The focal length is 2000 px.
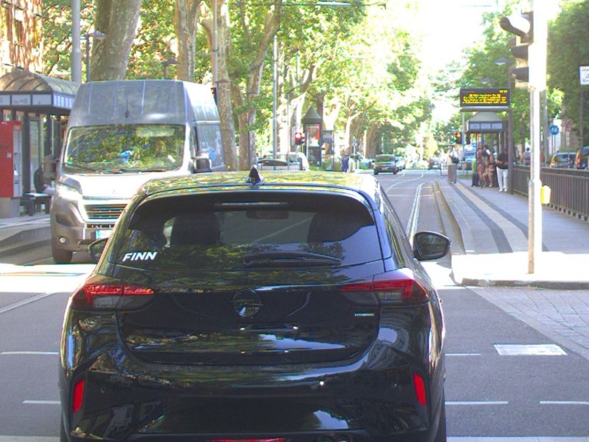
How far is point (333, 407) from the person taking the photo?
8.14 m

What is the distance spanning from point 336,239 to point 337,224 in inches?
6.8

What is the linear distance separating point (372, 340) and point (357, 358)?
108 mm

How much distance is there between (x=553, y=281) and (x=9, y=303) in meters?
5.94

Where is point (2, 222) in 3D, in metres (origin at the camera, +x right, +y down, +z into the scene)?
(-5.07, 0.03, 35.02)

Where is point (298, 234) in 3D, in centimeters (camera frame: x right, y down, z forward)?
(1, 6, 844)

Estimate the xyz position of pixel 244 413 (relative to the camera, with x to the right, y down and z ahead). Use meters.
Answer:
(-0.20, 0.77, 8.09)

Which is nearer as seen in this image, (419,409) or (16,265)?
(419,409)

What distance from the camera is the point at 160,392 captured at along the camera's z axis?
8.16 meters

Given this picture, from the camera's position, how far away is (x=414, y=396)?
321 inches

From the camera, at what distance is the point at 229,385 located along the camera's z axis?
806 cm

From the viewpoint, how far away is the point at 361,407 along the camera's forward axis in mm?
8105

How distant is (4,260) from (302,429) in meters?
20.9

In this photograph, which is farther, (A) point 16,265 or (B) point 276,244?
(A) point 16,265

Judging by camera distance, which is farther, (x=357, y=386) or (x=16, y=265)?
(x=16, y=265)

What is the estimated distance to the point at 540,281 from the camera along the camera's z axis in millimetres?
22173

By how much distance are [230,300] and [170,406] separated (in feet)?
1.94

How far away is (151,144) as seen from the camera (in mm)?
34158

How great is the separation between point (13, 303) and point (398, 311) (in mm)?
12883

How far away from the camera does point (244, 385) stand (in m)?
8.09

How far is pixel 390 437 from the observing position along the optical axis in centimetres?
817
